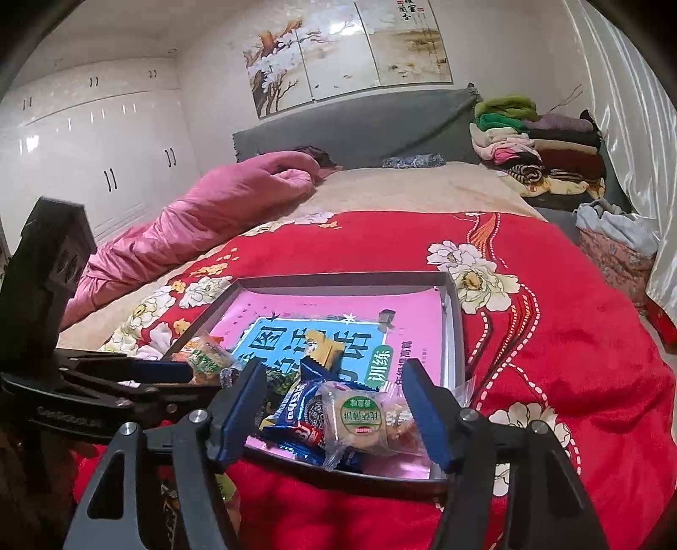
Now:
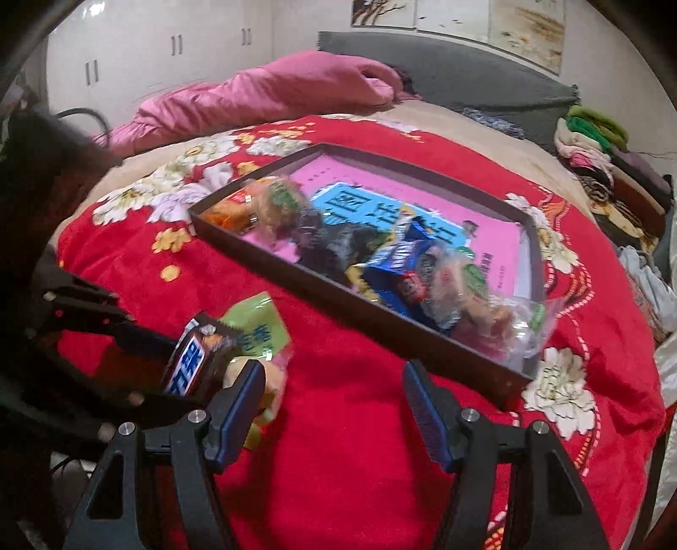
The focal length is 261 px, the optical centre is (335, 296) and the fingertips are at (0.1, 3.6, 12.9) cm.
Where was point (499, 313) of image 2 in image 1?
[399, 428]
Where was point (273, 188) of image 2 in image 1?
[194, 357]
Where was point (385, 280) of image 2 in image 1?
[283, 434]
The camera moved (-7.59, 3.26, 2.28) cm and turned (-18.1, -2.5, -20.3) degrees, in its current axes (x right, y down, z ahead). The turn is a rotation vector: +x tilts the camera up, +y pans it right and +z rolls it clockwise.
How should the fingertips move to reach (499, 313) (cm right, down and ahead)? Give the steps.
Same point in image 1: (399, 428)
Lens distortion: too large to triangulate
Estimated depth ≈ 13.1 cm
Right of the camera ≈ 9.6 cm
Down from the camera ≈ 1.0 cm
From the fingertips = (right, down, depth) − fingertips = (9.6, 1.0, 13.1) − (0.1, 3.6, 12.9) = (9.5, -2.6, 0.2) cm
If I closed now, would that point be between the fingertips? no
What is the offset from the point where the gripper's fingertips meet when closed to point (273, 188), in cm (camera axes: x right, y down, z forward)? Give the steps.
Same point in image 1: (194, 357)
Lens distortion: too large to triangulate
Estimated depth ≈ 21.2 cm
Right of the camera ≈ -5.6 cm
Down from the camera ≈ -9.5 cm
From the fingertips = (right, down, depth) − fingertips = (-5.6, -9.5, 21.2) − (0.1, 3.6, 12.9) = (-5.7, -13.1, 8.3) cm
If I closed now, would that point be between the fingertips? no
